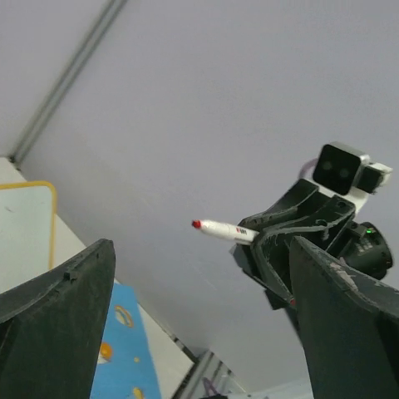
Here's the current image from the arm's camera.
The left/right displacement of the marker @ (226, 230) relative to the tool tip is 1.4cm right.
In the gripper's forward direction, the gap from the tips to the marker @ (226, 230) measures 4.2cm.
